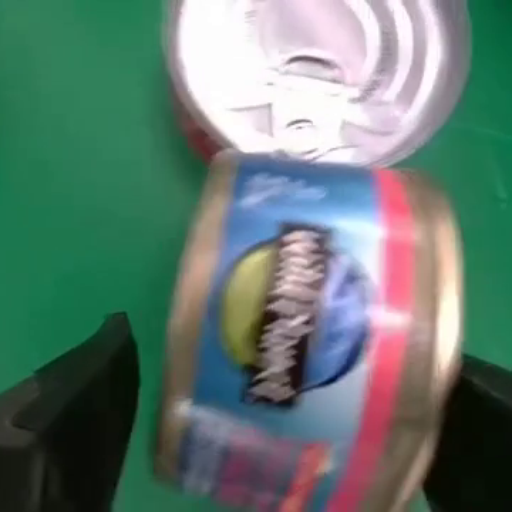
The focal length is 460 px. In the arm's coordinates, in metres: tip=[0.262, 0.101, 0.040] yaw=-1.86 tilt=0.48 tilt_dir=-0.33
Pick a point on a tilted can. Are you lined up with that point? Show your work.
Tilted can: at (310, 342)
Spot straight below the gripper: (260, 337)
Error right in the image ≈ 0.003 m
Error up in the image ≈ 0.002 m
Image right, in the arm's axes = (cos(yaw), sin(yaw)) = (cos(-1.86), sin(-1.86)) = (-0.285, -0.958)
Image up, in the arm's axes = (-sin(yaw), cos(yaw)) = (0.958, -0.285)
Move = error right * image right + error up * image up = 0.003 * (-0.285, -0.958) + 0.002 * (0.958, -0.285) = (0.001, -0.003) m
Target = tip + move = (0.262, 0.101) + (0.001, -0.003) = (0.263, 0.098) m
Length of the move = sqrt(0.001^2 + (-0.003)^2) = 0.003 m
Lined up (within 0.02 m)? 0.003 < 0.02, so yes
